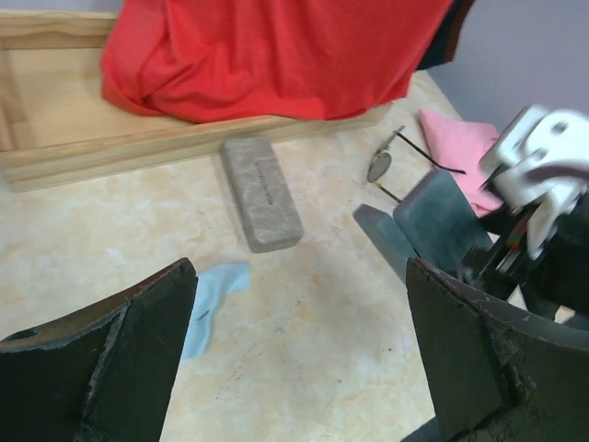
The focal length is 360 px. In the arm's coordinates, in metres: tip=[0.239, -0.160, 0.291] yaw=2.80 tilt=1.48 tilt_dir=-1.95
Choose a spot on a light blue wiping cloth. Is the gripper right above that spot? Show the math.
Light blue wiping cloth: at (222, 280)
Where the gripper would land: (215, 384)
Offset right in the image ≈ -0.010 m
Offset up in the image ≈ 0.103 m
Image right, in the arm's axes = (cos(yaw), sin(yaw)) = (cos(2.80), sin(2.80)) = (-0.942, 0.335)
Image up, in the arm's axes = (-sin(yaw), cos(yaw)) = (-0.335, -0.942)
Move = offset right × image right + offset up × image up = -0.010 × (-0.942, 0.335) + 0.103 × (-0.335, -0.942) = (-0.025, -0.100) m
Target = tip + move = (0.239, -0.160) + (-0.025, -0.100) = (0.214, -0.260) m
Distance to move = √((-0.025)² + (-0.100)²) = 0.103 m
Lined up (within 0.02 m)? 0.103 ≥ 0.02, so no
